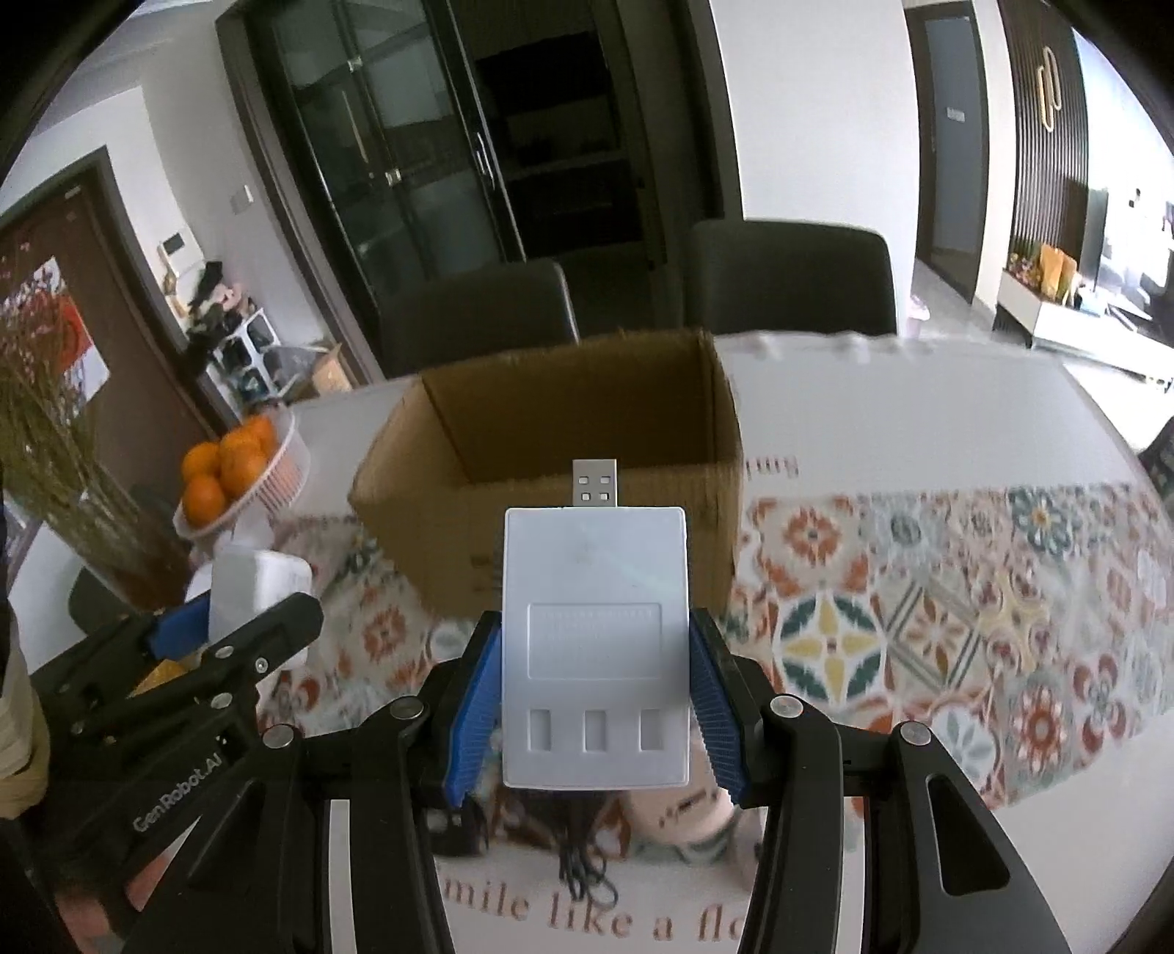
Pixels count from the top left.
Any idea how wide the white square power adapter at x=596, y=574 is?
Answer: 4.6 cm
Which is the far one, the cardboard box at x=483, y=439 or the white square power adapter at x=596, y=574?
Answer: The cardboard box
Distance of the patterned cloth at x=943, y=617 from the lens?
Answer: 26.6 cm
